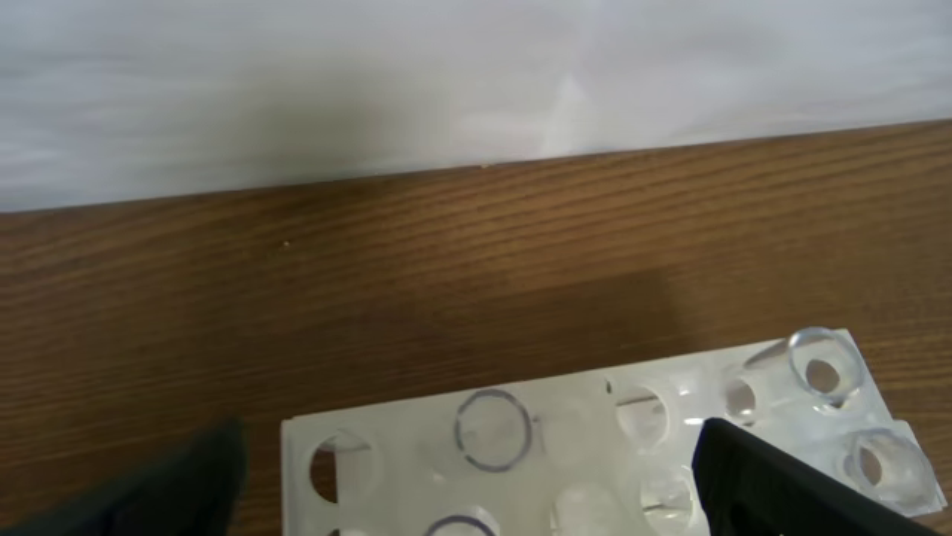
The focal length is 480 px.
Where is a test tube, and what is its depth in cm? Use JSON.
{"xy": [801, 374], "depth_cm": 14.7}
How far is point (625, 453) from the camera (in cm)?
13.7
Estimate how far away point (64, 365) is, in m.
0.216
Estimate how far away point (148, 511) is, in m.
0.072
